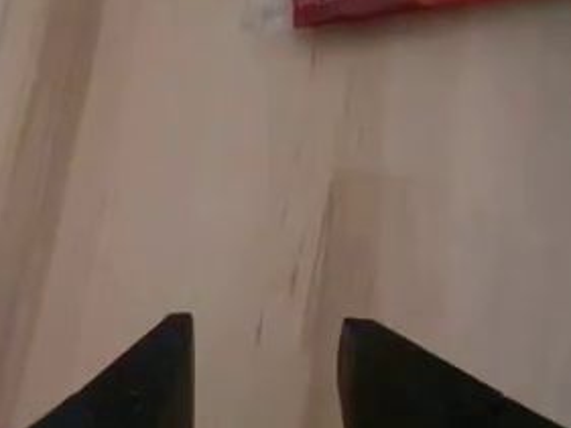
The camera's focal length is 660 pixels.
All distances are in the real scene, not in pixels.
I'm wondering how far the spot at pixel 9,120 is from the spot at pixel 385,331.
Roughly 24.8 cm.
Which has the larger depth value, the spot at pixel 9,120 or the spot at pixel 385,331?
The spot at pixel 9,120.
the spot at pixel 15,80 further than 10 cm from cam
Yep.
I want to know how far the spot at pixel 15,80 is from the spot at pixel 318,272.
Roughly 16.7 cm.
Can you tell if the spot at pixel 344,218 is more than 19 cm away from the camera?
Yep.
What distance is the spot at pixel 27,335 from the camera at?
Roughly 26.9 cm.
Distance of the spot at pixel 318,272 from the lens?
Roughly 26.7 cm.
